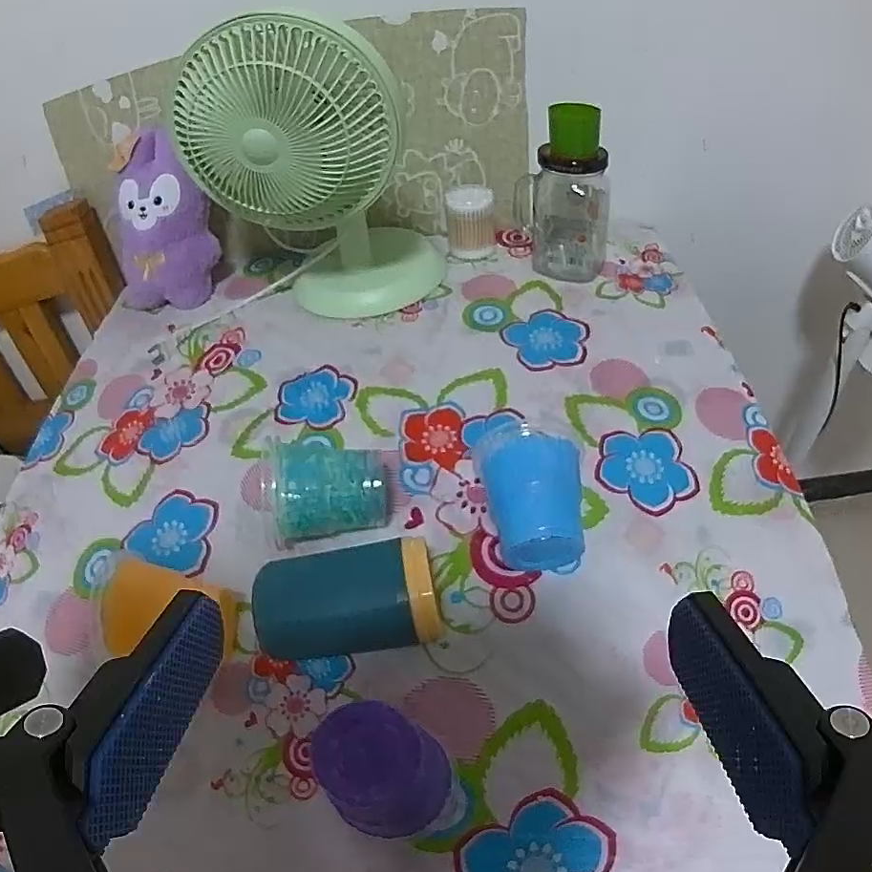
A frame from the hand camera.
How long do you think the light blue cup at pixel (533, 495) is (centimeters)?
9.1 centimeters
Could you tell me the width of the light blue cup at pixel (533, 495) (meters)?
0.061 meters
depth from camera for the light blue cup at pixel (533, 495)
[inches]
14.0 inches
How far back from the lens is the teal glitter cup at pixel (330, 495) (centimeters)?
37.5 centimeters
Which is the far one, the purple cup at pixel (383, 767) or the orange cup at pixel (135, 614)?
the orange cup
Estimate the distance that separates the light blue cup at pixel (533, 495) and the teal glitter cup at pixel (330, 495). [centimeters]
12.9 centimeters
